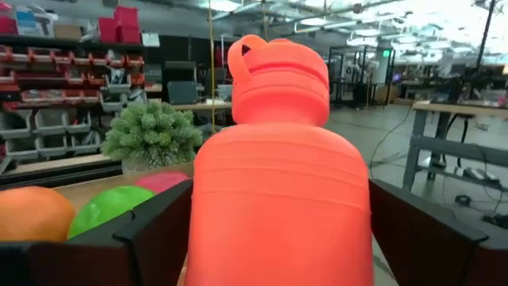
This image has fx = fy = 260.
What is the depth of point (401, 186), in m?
2.39
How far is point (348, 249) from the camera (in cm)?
8.5
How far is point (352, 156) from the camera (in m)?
0.09
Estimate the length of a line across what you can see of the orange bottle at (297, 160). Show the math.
True size ≈ 6.2 cm
Edges: (195, 160), (363, 160)
Apparent size = 363 − 195 = 168 px
